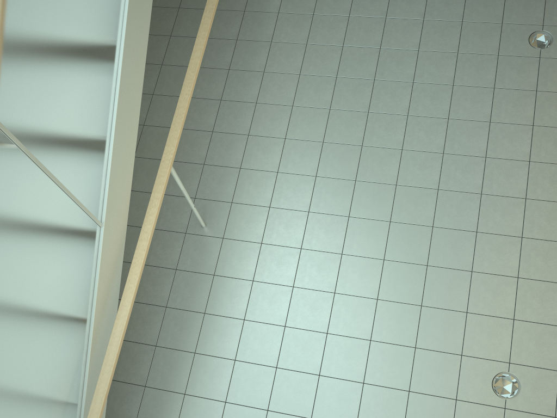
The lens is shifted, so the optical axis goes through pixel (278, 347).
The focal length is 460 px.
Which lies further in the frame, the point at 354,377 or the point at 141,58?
the point at 354,377

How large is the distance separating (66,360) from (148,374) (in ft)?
3.56

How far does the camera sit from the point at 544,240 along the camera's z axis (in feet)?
11.2

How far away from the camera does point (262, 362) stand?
3463 mm

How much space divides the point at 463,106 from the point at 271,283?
2138 millimetres

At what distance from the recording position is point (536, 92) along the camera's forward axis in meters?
3.70

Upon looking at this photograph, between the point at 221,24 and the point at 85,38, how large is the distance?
2.58 metres

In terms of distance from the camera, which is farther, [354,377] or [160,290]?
[160,290]

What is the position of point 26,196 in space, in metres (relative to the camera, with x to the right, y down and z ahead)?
(-1.10, -0.65, 2.01)

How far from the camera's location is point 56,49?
2035mm

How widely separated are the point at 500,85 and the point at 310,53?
63.7 inches

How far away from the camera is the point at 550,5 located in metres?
3.87

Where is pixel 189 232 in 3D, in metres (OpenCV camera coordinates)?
(-0.74, -0.95, 3.80)

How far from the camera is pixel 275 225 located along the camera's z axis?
372 cm

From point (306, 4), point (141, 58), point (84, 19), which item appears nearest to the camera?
point (84, 19)

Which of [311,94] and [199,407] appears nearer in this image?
[199,407]

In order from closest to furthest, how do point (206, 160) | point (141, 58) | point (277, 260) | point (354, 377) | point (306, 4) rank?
point (141, 58) < point (354, 377) < point (277, 260) < point (206, 160) < point (306, 4)

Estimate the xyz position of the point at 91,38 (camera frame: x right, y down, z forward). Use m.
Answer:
(-0.91, -1.50, 2.25)

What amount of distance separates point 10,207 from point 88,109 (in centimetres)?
74

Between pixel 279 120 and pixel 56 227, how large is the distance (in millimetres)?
2437

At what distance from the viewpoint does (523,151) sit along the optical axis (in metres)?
3.60

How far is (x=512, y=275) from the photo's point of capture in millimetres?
3382

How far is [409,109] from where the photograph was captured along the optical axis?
3811mm
